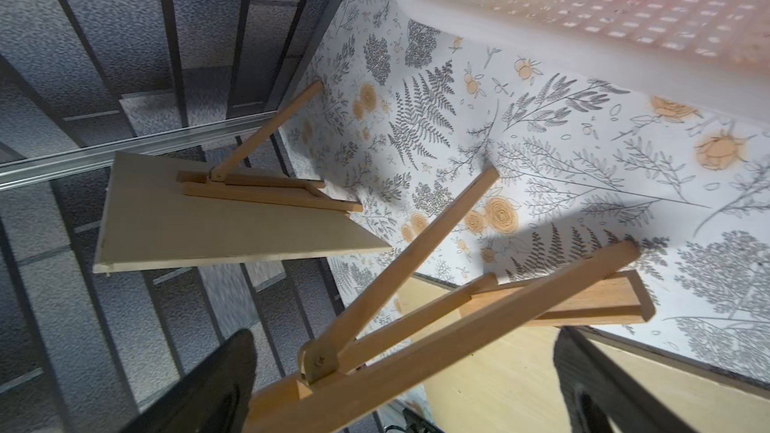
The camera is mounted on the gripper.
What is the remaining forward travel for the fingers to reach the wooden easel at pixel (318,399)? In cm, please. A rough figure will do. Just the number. 2
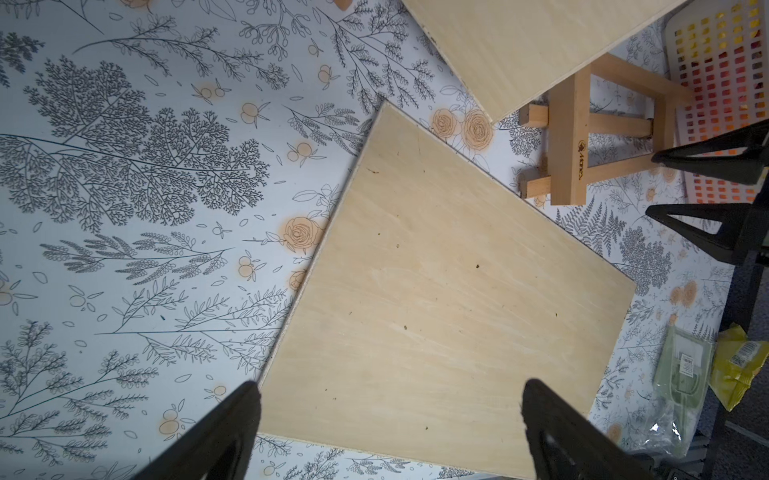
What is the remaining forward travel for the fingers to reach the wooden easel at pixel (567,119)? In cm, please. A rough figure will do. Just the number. 24
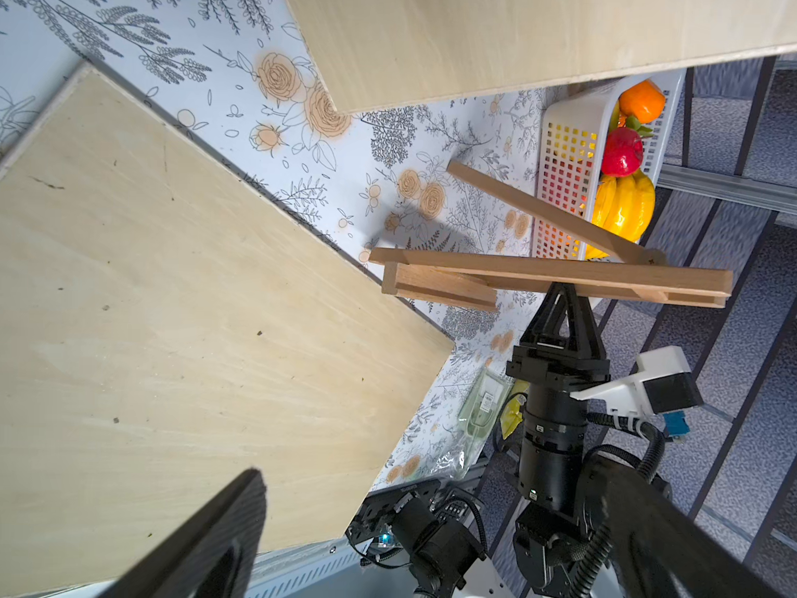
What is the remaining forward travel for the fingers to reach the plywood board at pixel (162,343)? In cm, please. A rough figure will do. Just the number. 14
